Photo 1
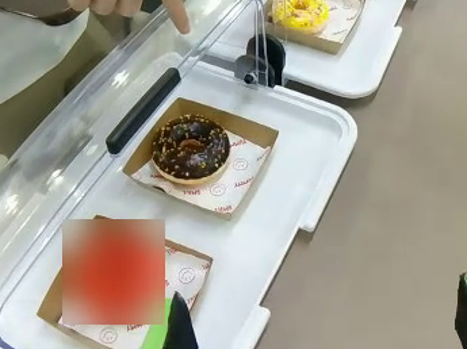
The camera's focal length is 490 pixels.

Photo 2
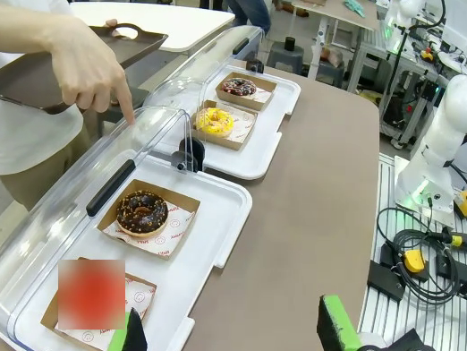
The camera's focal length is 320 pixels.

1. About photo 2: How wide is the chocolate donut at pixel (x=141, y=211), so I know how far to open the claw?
9.3 centimetres
